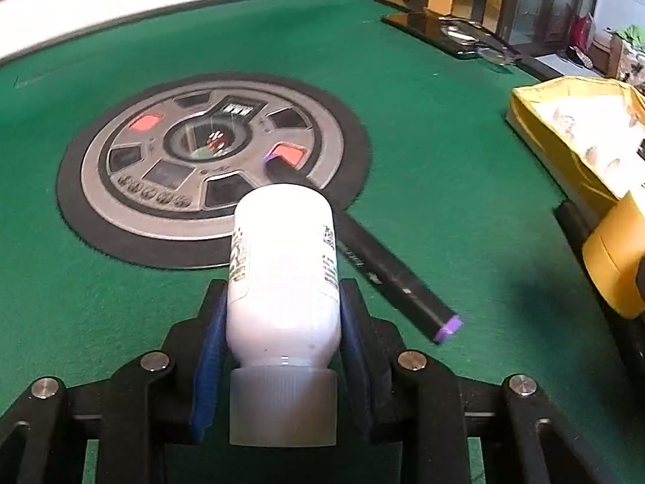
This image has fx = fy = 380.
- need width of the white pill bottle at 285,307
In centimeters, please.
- About 3.1cm.
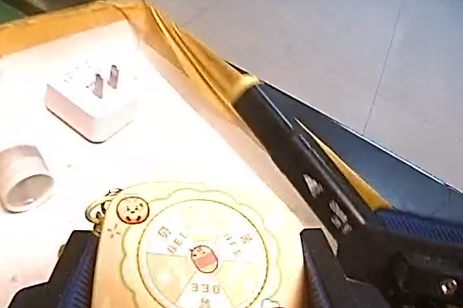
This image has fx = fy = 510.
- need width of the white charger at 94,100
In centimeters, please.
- About 4.8cm.
